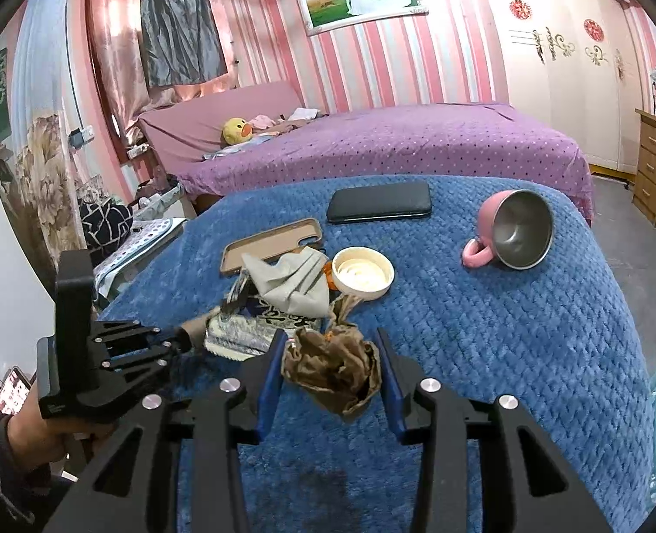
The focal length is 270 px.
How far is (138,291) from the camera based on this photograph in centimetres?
36.7

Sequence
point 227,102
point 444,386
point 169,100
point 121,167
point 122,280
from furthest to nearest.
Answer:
point 227,102 > point 169,100 > point 121,167 > point 122,280 > point 444,386

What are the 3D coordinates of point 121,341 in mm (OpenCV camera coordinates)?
(-184, 67, 181)

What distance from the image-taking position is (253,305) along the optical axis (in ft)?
0.792

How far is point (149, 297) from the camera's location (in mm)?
349

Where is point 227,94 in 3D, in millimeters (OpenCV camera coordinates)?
(-858, -1464, 1833)

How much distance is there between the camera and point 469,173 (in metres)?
0.811

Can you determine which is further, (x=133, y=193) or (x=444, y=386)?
(x=133, y=193)

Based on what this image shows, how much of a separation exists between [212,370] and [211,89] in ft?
7.526

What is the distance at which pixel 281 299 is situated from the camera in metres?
0.229

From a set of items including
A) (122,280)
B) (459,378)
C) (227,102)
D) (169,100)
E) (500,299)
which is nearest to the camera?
(459,378)

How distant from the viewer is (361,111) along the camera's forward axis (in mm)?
2256

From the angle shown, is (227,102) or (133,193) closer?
(133,193)

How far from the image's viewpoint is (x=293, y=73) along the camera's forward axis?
2.499m

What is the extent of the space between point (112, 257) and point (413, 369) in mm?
926

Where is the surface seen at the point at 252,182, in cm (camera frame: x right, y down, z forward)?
(-36.5, -40.4, 121.8)

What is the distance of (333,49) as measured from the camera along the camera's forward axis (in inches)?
85.78

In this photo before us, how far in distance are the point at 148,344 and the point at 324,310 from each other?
0.171 meters

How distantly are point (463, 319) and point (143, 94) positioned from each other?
2012mm

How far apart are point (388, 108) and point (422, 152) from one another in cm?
159.4

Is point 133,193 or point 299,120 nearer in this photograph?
point 133,193

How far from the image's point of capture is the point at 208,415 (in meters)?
0.061

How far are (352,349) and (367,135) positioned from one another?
1085mm
